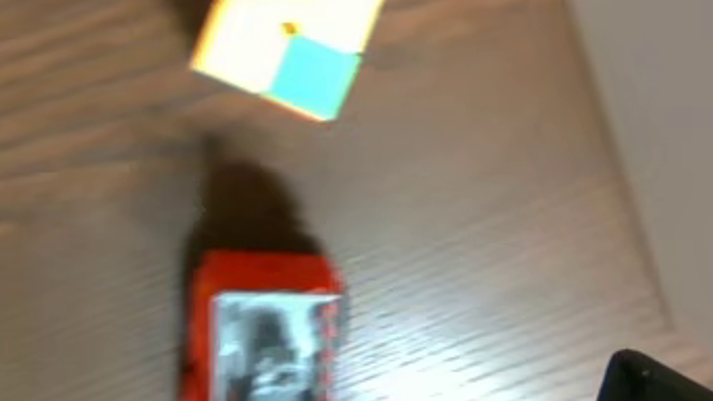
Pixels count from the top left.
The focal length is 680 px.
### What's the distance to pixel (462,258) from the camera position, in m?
0.301 metres.

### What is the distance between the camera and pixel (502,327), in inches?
12.2 inches.

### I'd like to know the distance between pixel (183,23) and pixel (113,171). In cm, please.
6.7 centimetres.

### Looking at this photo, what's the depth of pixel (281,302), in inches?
8.2 inches.

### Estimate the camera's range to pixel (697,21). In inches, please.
8.8 inches.

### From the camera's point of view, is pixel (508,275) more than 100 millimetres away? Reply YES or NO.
YES.

